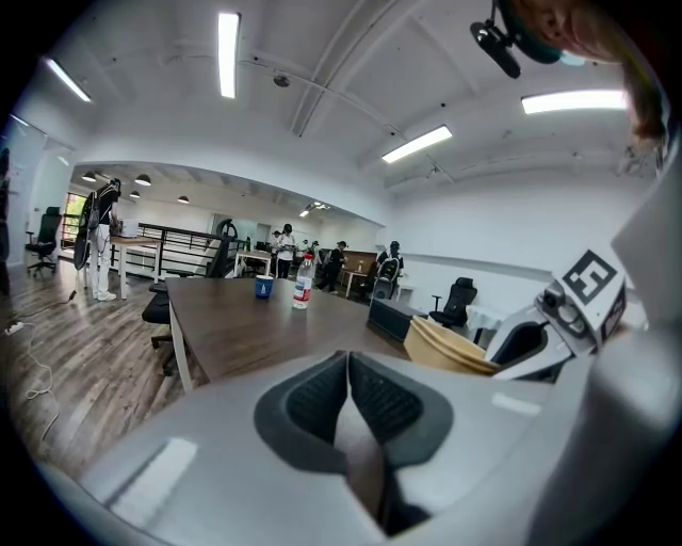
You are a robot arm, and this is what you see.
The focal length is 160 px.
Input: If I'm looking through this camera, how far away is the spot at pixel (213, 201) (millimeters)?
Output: 4057 millimeters.
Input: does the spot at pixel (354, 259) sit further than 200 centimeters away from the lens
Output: Yes
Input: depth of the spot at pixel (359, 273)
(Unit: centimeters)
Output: 450.3 centimeters, roughly.
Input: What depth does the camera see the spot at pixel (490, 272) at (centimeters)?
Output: 216.3 centimeters or so.
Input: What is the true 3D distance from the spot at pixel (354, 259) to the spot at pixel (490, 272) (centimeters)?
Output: Straight line: 364.0 centimeters.
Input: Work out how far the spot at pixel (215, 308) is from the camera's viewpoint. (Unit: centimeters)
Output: About 44.5 centimeters from the camera.
